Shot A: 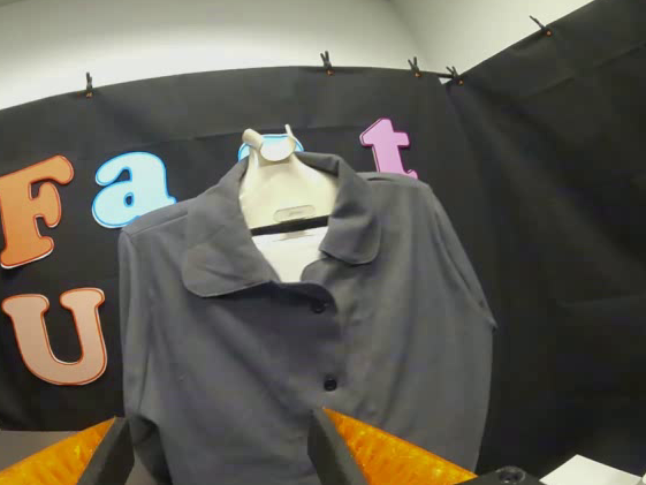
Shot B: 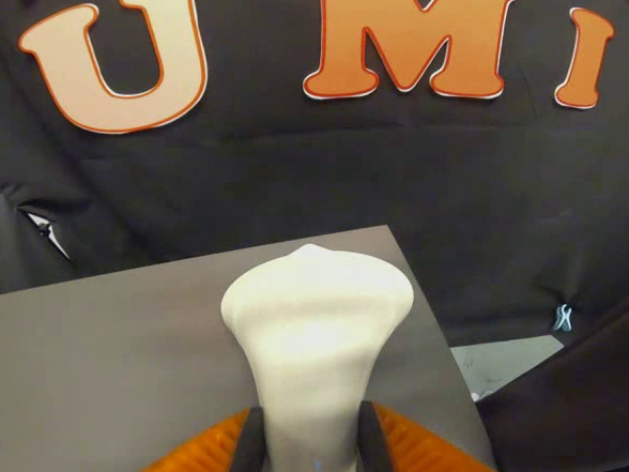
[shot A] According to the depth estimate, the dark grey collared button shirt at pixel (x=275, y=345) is 376 mm from the camera.
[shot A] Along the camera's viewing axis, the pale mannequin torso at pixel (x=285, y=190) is 450 mm out.
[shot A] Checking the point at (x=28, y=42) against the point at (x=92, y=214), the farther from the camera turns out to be the point at (x=28, y=42).
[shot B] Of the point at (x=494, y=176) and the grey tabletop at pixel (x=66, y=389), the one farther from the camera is the point at (x=494, y=176).
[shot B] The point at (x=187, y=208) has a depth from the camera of 725 mm.
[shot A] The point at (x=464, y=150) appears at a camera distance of 1411 mm.
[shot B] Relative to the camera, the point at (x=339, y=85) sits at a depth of 560 mm.
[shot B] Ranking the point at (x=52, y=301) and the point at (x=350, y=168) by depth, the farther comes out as the point at (x=350, y=168).
